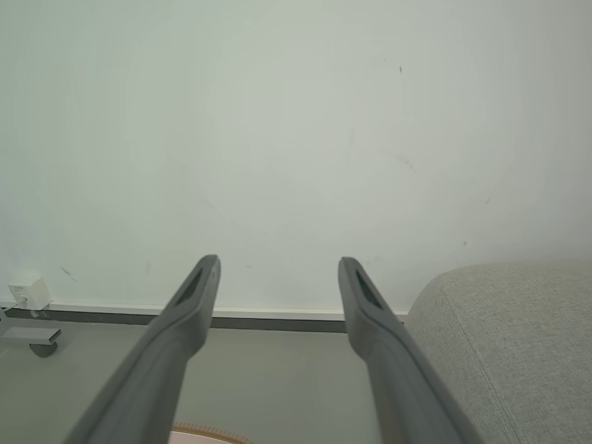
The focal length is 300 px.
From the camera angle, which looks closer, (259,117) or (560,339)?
(560,339)

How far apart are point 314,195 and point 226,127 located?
0.224m

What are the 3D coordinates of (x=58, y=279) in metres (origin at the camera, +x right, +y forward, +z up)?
(-0.691, 0.816, -0.164)

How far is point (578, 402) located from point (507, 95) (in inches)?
19.34

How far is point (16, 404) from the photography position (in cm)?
60.4

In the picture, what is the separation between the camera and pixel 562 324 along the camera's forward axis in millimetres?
281

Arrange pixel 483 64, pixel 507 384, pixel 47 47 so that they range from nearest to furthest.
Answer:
1. pixel 507 384
2. pixel 483 64
3. pixel 47 47

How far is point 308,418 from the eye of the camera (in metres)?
0.558

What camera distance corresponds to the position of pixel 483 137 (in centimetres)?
55.7

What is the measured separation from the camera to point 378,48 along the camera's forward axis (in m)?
0.527

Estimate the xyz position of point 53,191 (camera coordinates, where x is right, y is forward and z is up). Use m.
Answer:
(-0.598, 0.708, 0.077)

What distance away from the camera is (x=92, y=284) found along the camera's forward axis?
2.649 ft

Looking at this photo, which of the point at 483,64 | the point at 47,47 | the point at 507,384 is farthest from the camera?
the point at 47,47

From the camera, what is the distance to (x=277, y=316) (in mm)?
760

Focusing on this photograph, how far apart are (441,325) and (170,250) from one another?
0.620m

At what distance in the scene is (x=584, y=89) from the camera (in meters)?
0.508

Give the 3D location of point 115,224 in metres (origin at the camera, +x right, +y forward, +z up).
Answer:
(-0.450, 0.723, -0.006)

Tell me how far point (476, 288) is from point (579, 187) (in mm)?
395

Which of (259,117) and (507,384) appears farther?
(259,117)

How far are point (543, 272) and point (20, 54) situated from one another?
99.0 cm

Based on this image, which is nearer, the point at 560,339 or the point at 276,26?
the point at 560,339

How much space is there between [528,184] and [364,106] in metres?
0.342

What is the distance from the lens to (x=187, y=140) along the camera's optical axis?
62.5 centimetres
